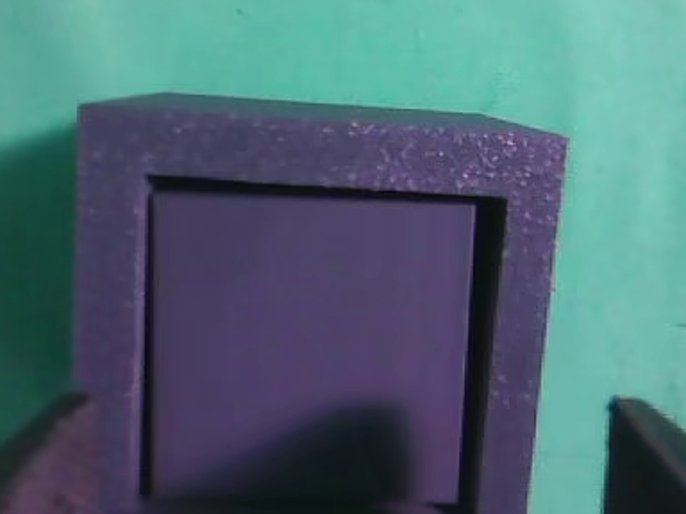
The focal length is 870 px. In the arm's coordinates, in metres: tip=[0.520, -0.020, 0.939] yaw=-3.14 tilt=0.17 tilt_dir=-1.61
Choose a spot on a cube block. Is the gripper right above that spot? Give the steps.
Cube block: pixel (306, 345)
Going straight down, the gripper lands at: (339, 302)
Offset right in the image ≈ -0.006 m
Offset up in the image ≈ -0.008 m
Image right, in the arm's axes = (cos(yaw), sin(yaw)) = (cos(-3.14), sin(-3.14)) = (-1.000, -0.002)
Image up, in the arm's axes = (-sin(yaw), cos(yaw)) = (0.002, -1.000)
Move = offset right · image right + offset up · image up = -0.006 · (-1.000, -0.002) + (-0.008) · (0.002, -1.000) = (0.006, 0.008) m
New position = tip + move = (0.520, -0.020) + (0.006, 0.008) = (0.526, -0.012) m
Length of the move = √(0.006² + 0.008²) = 0.010 m
Lined up (within 0.02 m)? 0.010 < 0.02, so yes
